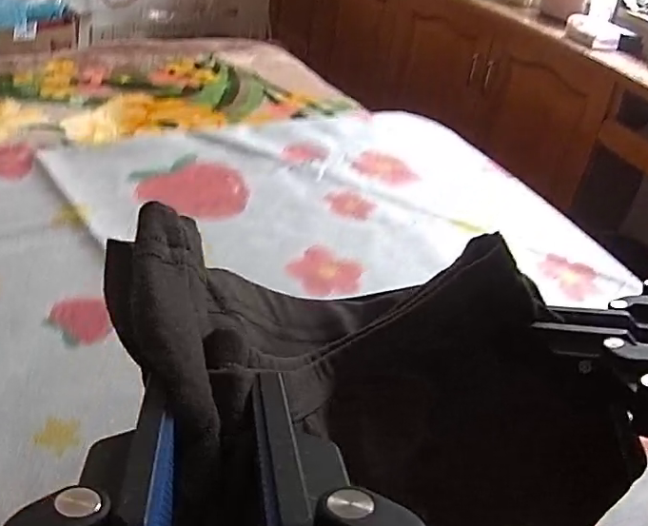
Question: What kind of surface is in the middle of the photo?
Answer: A white cloth printed with fruit, flowers and stars

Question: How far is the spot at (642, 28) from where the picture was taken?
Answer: 1403 millimeters.

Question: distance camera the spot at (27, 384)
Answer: 226 millimeters.

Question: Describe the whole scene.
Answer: Gripper jaws hold a piece of dark fabric over a white cloth printed with red fruit, pink flowers and yellow stars. Behind it is another cloth with a large yellow and green floral pattern. Brown wooden cabinets stand along the right side, and boxes are visible at the upper left.

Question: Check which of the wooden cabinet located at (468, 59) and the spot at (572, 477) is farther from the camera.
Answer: The wooden cabinet located at (468, 59).

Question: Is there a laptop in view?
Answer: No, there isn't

